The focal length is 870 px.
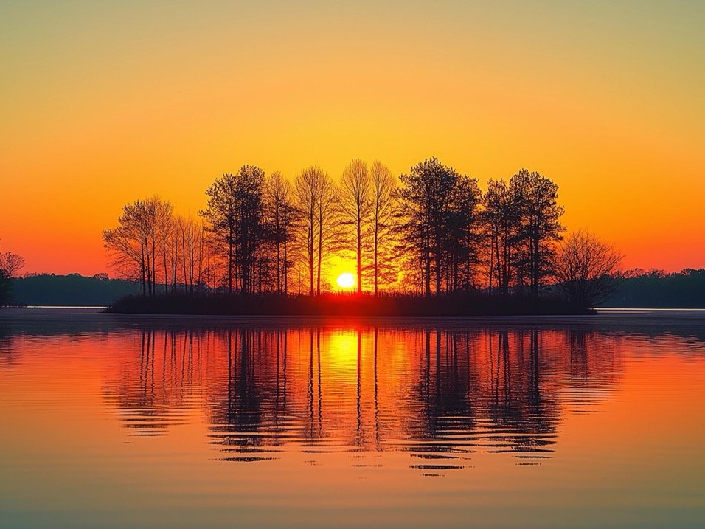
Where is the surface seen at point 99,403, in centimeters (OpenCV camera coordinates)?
(-584, 320, 1989)

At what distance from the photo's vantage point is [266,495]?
423 inches

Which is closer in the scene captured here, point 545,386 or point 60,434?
point 60,434

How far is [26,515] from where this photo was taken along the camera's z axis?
978 centimetres

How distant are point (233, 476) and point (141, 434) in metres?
4.23

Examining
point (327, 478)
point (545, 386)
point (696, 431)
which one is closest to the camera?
point (327, 478)

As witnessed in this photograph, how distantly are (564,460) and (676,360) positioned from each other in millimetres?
21919

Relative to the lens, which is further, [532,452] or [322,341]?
[322,341]

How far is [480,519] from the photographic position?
9.72 metres

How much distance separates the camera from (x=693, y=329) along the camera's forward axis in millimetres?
63751

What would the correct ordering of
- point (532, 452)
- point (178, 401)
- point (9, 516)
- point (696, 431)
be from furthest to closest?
point (178, 401)
point (696, 431)
point (532, 452)
point (9, 516)

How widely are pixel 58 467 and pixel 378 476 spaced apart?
4.70 meters

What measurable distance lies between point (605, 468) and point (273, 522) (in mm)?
5555

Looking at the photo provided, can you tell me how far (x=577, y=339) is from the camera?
158 feet

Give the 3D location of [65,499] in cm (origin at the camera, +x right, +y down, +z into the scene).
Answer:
(-353, 288, 1059)

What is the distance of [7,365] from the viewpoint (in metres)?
29.3

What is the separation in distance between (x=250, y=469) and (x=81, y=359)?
70.3 ft

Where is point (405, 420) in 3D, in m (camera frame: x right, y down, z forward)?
(1.06, 3.11, 17.23)

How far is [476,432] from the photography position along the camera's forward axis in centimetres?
1594

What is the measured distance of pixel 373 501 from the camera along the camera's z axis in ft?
34.4

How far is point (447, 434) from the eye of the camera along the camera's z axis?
1569 centimetres

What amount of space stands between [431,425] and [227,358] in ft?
58.4
